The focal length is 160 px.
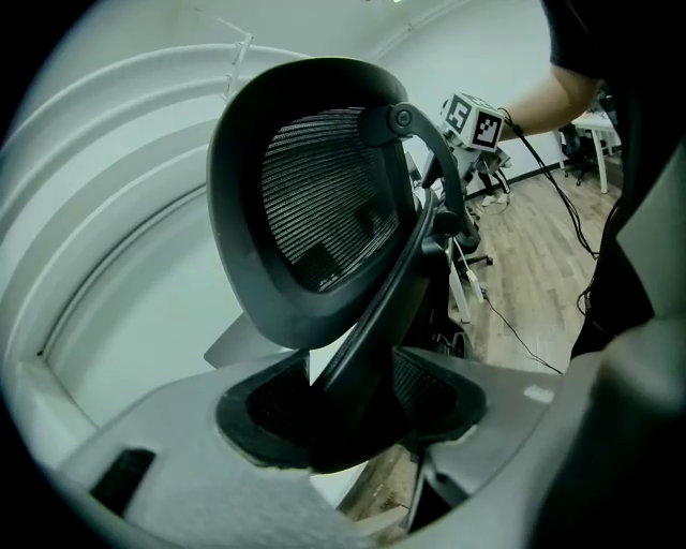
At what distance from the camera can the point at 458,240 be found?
0.929m

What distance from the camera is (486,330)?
2.658 ft

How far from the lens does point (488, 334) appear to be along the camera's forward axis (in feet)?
2.583

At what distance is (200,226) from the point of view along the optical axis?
765mm

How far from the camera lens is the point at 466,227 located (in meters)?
0.918
